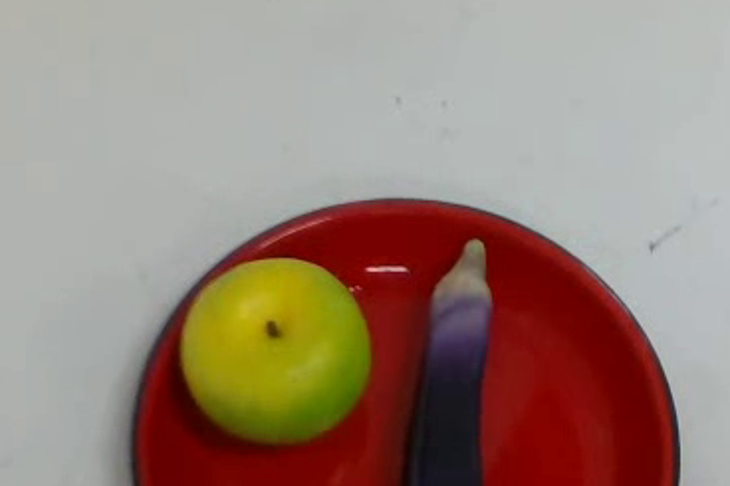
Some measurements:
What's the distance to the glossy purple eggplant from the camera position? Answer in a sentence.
The depth is 50.8 cm.
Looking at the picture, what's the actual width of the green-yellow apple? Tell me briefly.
Just about 8.2 cm.
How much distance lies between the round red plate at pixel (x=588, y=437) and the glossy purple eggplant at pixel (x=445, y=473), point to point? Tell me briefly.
Roughly 8.7 cm in a straight line.
